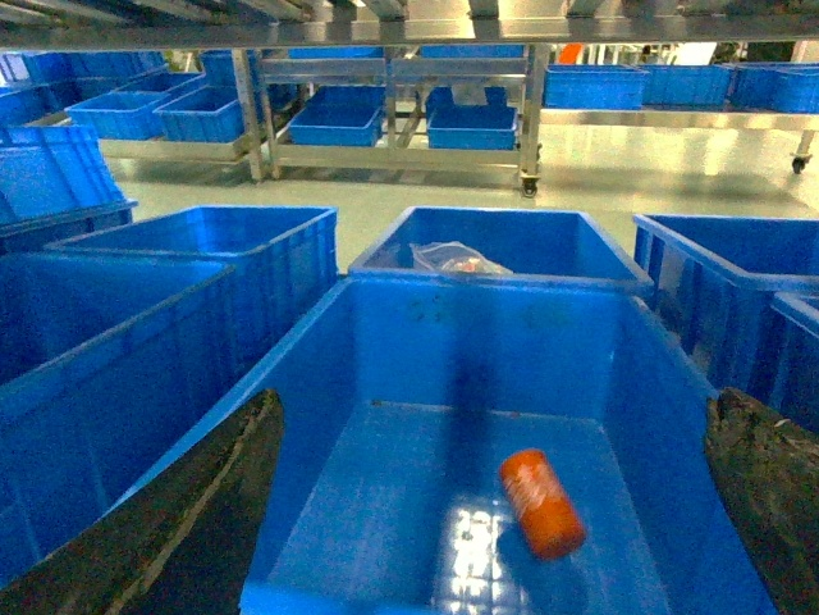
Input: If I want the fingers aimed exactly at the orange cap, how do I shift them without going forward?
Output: right by 9.2 centimeters, then down by 27.5 centimeters
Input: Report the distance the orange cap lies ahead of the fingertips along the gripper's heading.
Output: 21.5 centimeters
